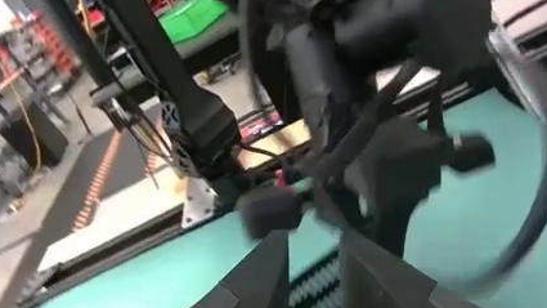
The surface at (x=61, y=23) and the surface at (x=505, y=88) differ in depth, and the closer of them is the surface at (x=505, y=88).
The segment joining the surface at (x=58, y=141) and the surface at (x=182, y=128) has a length of 404.4 centimetres.
The surface at (x=182, y=128) lies at roughly 48.9 centimetres from the camera.
